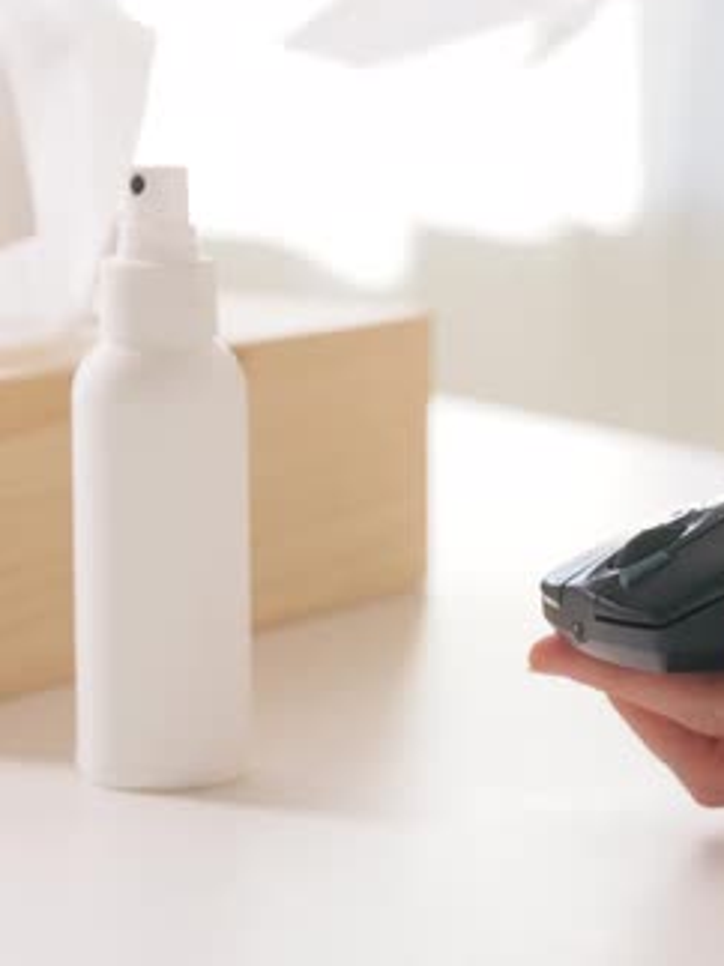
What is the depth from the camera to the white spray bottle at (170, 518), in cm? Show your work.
Edge pixels: (162, 166), (158, 792)
Actual span across the line of sight ≈ 13.6 cm
Span in pixels = √((162 − 158)² + (792 − 166)²) = 626 px
Focal length ≈ 4510 px
Distance from the camera = focal length × actual span / span in pixels = 4510 × 13.6 / 626 = 98.0 cm
